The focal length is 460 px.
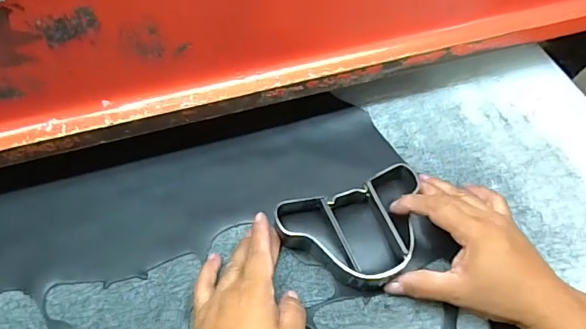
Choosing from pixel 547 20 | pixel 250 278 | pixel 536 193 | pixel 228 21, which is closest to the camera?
pixel 250 278

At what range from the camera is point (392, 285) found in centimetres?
39.5

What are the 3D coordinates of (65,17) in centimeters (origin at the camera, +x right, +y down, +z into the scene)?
(-17.3, -11.2, 33.8)

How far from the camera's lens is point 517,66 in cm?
55.9

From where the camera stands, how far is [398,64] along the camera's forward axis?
1.562 ft

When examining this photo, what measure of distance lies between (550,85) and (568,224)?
0.181 meters

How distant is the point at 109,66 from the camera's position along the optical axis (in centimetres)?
38.9

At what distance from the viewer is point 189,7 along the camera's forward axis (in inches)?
14.44

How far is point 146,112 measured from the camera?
0.421 metres

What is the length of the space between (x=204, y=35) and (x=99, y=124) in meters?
0.127

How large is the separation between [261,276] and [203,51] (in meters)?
0.203

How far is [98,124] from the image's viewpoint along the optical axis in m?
0.412

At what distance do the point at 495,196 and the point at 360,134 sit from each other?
5.76 inches

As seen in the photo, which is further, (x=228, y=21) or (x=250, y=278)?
(x=228, y=21)

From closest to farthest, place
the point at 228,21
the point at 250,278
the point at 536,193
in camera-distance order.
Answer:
the point at 250,278, the point at 228,21, the point at 536,193

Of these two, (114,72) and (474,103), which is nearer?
(114,72)

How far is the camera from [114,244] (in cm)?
42.1

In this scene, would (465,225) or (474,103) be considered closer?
(465,225)

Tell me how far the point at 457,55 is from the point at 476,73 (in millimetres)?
83

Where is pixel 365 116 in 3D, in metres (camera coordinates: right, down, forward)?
(0.081, -0.054, 0.515)

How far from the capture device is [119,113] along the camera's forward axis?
41.6cm

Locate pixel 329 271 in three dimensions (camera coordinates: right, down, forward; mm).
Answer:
(33, 96, 416)

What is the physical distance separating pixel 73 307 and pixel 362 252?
0.255m
